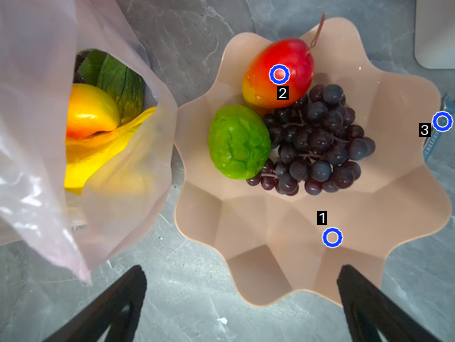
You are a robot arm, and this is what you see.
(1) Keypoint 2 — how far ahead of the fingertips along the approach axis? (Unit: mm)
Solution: 114 mm
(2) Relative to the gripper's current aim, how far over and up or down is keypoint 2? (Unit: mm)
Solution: right by 32 mm, up by 79 mm
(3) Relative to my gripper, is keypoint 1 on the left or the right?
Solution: right
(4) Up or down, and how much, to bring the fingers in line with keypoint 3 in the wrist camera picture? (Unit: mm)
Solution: up by 31 mm
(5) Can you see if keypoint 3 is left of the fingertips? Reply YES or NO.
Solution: NO
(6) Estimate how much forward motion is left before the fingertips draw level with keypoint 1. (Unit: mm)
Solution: 90 mm
